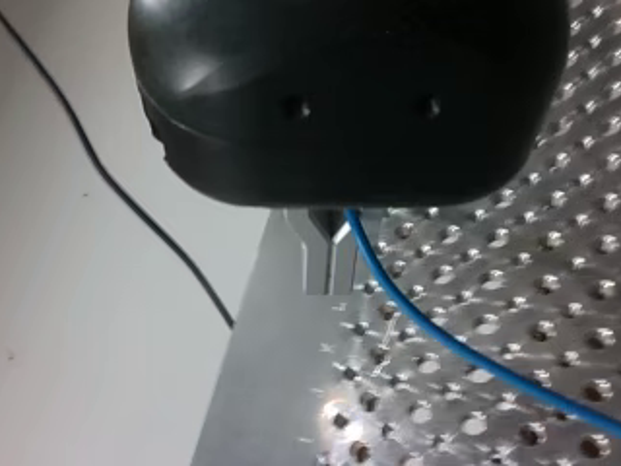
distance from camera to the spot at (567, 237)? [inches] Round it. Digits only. 10
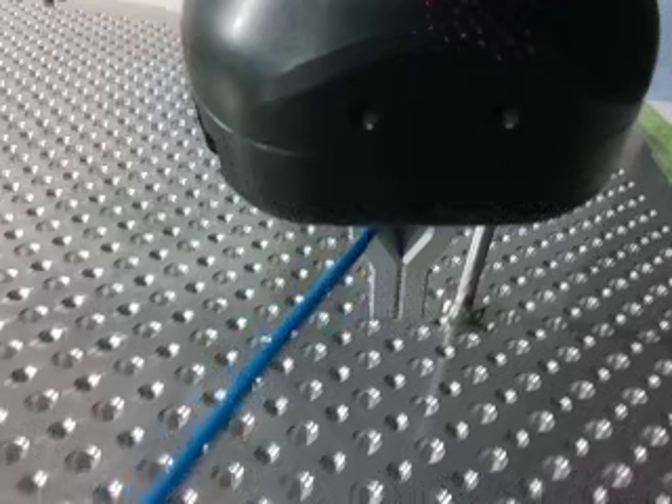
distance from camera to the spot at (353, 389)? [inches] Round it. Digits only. 9
